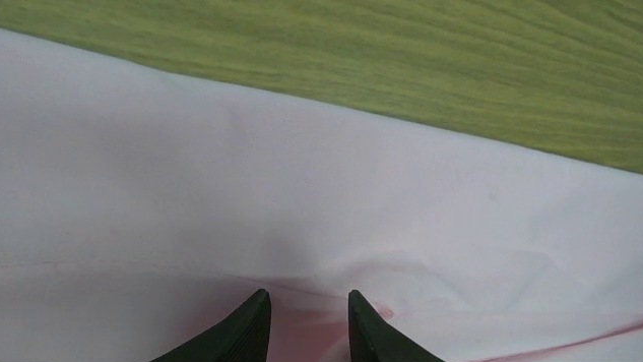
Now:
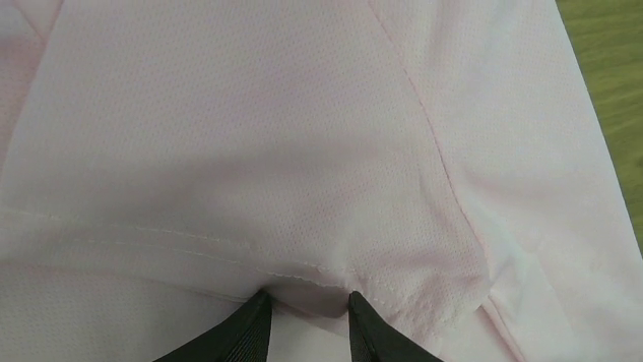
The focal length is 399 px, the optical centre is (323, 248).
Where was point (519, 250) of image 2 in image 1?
[489, 227]
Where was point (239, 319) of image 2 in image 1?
on the gripper
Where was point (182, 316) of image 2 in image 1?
[185, 171]
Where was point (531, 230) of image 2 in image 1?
[500, 214]
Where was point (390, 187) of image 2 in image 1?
[393, 121]
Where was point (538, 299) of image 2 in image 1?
[500, 284]
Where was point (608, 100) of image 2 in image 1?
[567, 121]
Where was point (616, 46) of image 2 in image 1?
[573, 79]
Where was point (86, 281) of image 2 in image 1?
[109, 99]
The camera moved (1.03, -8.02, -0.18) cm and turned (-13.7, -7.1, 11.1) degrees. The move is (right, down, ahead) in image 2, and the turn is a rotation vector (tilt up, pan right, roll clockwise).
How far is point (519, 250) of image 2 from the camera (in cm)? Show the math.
Same point in image 1: (489, 227)
Lens distortion: small
With the camera's turn undone = (489, 227) rotated by (13.7, 7.1, -11.1) degrees = (544, 83)
Disparity in y = 83 - 250 = -167 px
Pixels from centre = 83 - 248 = -165 px
Depth = (focal length * move down - pixels from centre * move ahead) / disparity = (399 * (-8.02) - (-165) * (-0.18)) / (-167) = (-3199.98 - 29.7) / (-167) = -3229.68 / (-167) = 19.3 cm
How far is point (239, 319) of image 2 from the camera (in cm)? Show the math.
Same point in image 1: it moves with the camera, so can't triangulate
Estimated depth ≈ 11.2 cm
